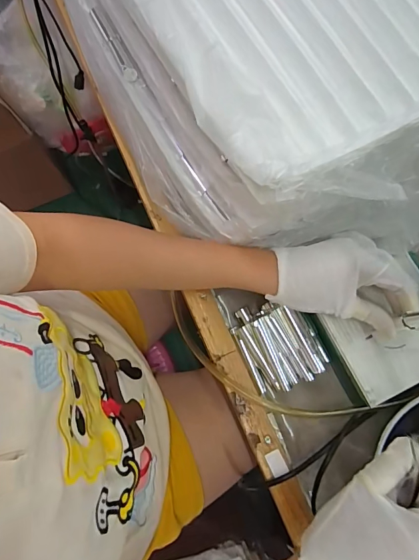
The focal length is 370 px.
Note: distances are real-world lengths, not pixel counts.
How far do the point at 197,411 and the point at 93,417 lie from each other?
0.614 feet

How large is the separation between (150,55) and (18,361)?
0.319 m

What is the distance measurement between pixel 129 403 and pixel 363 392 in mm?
247

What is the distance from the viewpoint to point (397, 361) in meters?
0.392

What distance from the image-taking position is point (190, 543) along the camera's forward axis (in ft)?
1.890

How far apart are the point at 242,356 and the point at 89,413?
0.535 feet

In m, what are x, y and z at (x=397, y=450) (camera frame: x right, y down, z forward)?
(0.145, 0.129, 0.310)

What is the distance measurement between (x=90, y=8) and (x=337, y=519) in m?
0.564

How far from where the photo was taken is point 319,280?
34.6 centimetres

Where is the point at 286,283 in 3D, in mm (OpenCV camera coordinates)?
(70, -1, 354)

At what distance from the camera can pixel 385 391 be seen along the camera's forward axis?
1.259 feet

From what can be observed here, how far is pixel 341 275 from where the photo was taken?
0.344 meters

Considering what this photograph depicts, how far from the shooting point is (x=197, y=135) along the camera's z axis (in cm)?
35.7

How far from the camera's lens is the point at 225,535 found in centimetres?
58.0

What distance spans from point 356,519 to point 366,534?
10 mm

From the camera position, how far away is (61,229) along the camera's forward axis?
36.5cm

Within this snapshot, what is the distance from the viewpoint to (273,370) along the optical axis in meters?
0.408

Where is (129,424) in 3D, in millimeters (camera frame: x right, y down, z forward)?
(-88, 148, 409)
